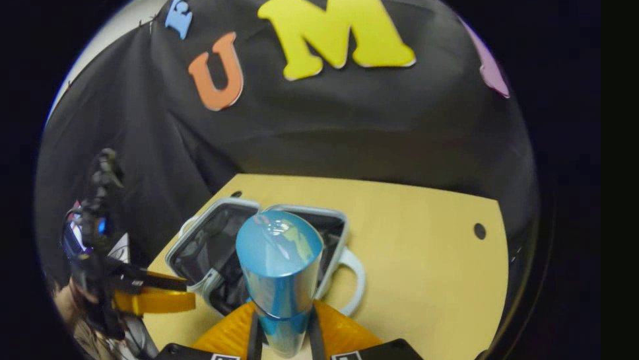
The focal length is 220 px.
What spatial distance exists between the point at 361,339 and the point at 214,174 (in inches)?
34.60

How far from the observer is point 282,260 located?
69 mm

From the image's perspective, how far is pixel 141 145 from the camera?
0.69 meters

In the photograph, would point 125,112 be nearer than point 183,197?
Yes

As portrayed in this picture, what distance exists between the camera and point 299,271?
6.7 centimetres

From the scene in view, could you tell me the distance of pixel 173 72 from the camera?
556 mm

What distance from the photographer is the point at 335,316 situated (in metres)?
0.11

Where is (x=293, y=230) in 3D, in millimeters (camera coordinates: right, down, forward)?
(-10, 22, 80)

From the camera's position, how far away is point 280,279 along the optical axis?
65 millimetres

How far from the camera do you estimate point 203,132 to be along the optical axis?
70.8 centimetres

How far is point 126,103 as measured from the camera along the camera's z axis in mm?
566

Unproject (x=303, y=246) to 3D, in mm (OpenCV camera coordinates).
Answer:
(-5, 27, 75)

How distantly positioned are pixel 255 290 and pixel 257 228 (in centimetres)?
3.0

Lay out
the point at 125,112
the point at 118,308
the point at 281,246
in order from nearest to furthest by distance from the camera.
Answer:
the point at 281,246
the point at 118,308
the point at 125,112

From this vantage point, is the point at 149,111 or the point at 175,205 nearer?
the point at 149,111

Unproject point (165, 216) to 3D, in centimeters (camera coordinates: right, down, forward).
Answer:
(-77.0, 17.9, 88.0)

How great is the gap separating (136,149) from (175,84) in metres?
0.38

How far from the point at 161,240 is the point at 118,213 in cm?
28.7

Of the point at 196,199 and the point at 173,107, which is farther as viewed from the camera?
the point at 196,199

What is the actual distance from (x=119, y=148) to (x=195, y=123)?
43.7 centimetres

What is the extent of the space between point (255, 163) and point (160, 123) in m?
0.43

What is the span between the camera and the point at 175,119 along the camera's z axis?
0.67 meters

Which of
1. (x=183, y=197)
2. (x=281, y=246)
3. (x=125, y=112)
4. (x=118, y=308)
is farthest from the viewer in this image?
(x=183, y=197)
